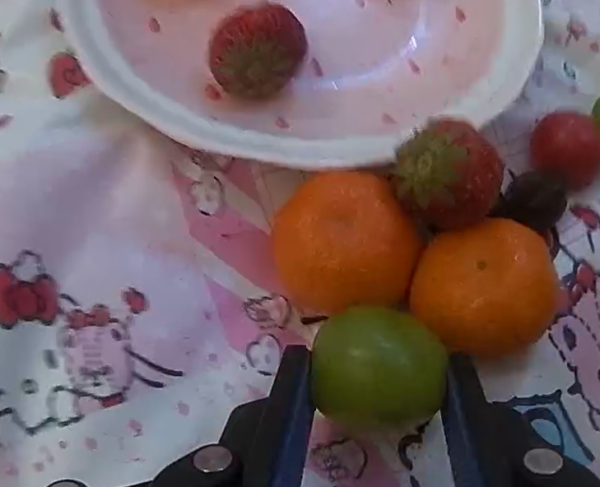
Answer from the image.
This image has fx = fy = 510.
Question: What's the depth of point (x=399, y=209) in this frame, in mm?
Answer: about 138 mm

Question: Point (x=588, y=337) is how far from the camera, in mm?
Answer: about 148 mm

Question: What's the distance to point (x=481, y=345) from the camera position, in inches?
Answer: about 5.0 in

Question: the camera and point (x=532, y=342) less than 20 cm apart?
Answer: yep

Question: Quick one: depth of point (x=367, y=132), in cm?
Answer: about 17.0 cm

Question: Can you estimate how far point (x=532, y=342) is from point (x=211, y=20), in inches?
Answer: about 6.6 in

